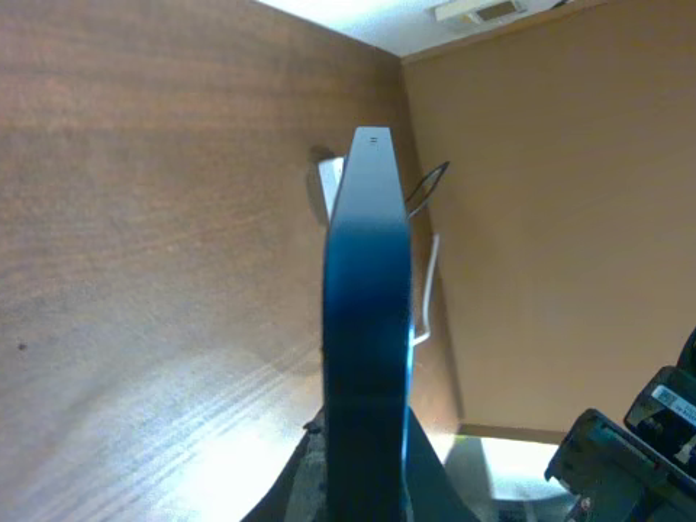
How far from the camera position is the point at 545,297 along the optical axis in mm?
925

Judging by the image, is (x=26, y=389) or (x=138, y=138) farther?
(x=138, y=138)

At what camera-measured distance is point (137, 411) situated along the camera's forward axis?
363 millimetres

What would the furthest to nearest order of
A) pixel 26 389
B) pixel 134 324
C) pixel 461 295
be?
pixel 461 295
pixel 134 324
pixel 26 389

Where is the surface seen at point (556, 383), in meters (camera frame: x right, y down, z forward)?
(0.435, 0.256, 0.954)

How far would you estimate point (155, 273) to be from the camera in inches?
15.44

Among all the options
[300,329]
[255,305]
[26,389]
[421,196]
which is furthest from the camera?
[421,196]

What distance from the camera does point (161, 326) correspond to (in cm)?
39.0

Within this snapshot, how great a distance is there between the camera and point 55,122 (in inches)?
13.21

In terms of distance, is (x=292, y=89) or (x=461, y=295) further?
(x=461, y=295)

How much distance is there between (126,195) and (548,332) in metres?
0.833

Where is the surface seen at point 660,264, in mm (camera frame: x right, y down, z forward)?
(565, 7, 812)

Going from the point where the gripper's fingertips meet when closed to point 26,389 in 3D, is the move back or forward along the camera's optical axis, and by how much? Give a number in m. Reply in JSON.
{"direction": "forward", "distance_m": 0.205}

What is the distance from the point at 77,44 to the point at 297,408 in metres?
0.397

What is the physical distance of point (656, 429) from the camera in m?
0.226

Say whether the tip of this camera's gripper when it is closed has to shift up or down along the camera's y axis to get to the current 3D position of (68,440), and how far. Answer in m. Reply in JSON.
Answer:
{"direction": "down", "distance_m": 0.084}

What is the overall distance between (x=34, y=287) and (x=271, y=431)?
0.882 feet

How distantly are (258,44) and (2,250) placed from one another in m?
0.363

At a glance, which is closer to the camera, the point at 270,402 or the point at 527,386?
the point at 270,402

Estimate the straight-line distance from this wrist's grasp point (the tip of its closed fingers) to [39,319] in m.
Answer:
0.296

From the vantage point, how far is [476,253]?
0.973 m

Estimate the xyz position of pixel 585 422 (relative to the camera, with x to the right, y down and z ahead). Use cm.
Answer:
(13.8, 9.4, 26.5)

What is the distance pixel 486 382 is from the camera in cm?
103.0

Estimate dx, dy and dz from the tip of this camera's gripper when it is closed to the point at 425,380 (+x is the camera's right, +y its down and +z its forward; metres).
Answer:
(0.143, 0.194, 0.792)

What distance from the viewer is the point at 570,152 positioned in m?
0.843

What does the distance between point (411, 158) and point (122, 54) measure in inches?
24.96

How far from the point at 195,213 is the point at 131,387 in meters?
0.158
